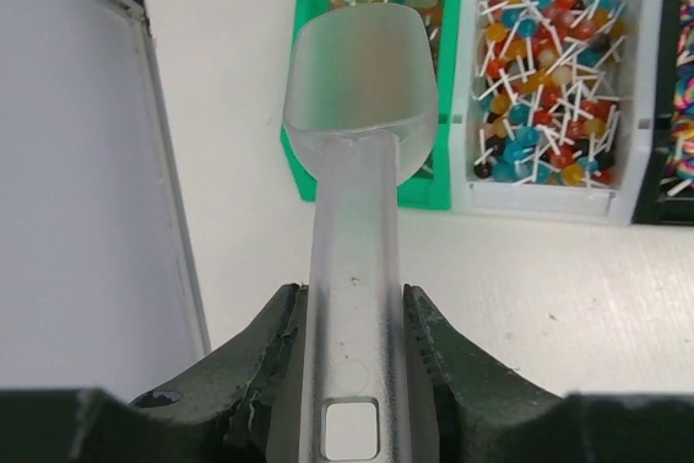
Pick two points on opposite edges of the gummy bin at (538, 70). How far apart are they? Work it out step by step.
True size ≈ 12.0 cm
Edge pixels: (457, 64), (654, 79)
Size in the image = √((654 - 457)² + (79 - 64)²) = 198 px
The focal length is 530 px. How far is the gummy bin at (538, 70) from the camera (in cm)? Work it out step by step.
Distance from the camera = focal length × true size / size in the image = 530 × 12.0 / 198 = 32.1 cm
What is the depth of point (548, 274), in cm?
40.2
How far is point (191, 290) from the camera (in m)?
0.532
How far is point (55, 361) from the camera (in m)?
0.395
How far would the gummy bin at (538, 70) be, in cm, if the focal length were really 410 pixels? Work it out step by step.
Distance from the camera = focal length × true size / size in the image = 410 × 12.0 / 198 = 24.8 cm
